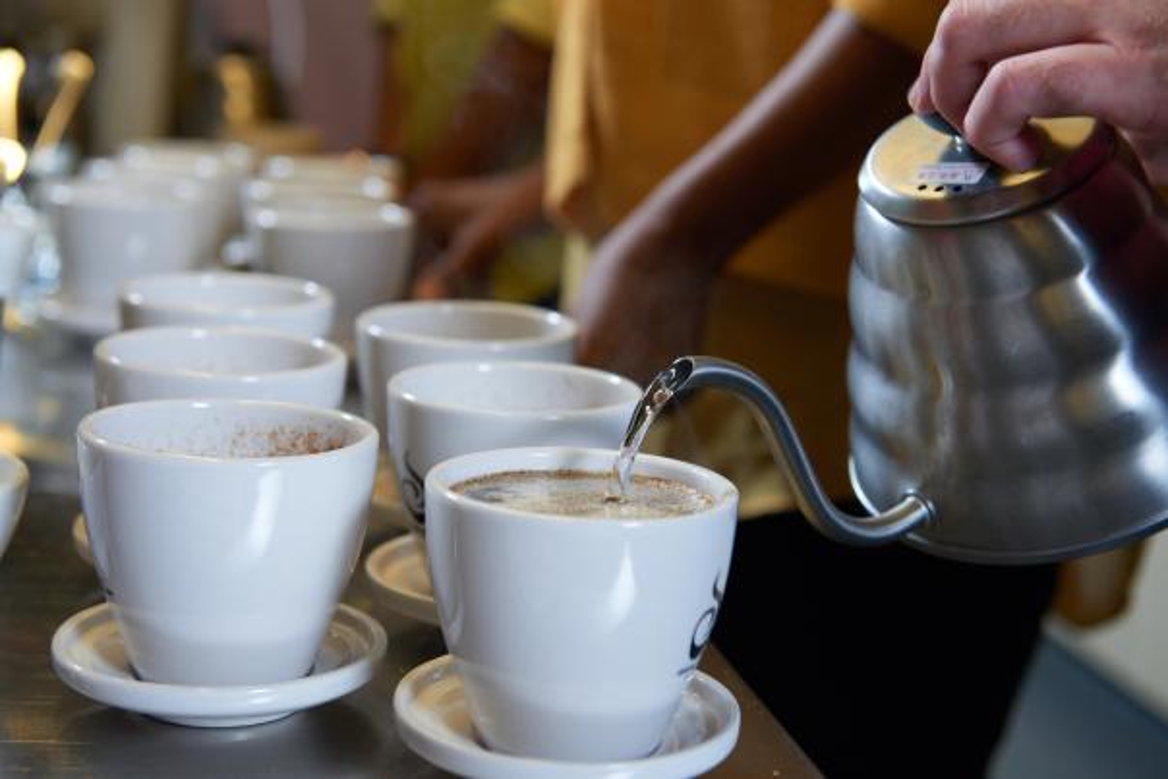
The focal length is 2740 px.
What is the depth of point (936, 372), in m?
1.005
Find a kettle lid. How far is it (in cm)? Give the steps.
Location: (969, 178)
Opposite edges: (861, 184), (1110, 155)
Span in pixels = sqrt((1110 - 861)**2 + (184 - 155)**2) = 251 px
Real span ~ 8.9 cm
Depth = focal length * real span / span in pixels = 2740 * 8.9 / 251 = 97.2 cm
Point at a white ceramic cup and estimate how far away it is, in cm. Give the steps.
Location: (573, 607)
Opposite edges: (438, 468), (673, 712)
Span in pixels = sqrt((673 - 438)**2 + (712 - 468)**2) = 339 px
Real span ~ 10.5 cm
Depth = focal length * real span / span in pixels = 2740 * 10.5 / 339 = 84.9 cm
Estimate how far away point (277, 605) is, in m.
0.891
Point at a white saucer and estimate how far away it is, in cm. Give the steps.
Location: (211, 704)
Opposite edges: (57, 673), (370, 673)
Span in pixels = 370 - 57 = 313 px
Real span ~ 10.1 cm
Depth = focal length * real span / span in pixels = 2740 * 10.1 / 313 = 88.4 cm
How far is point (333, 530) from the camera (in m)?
0.899
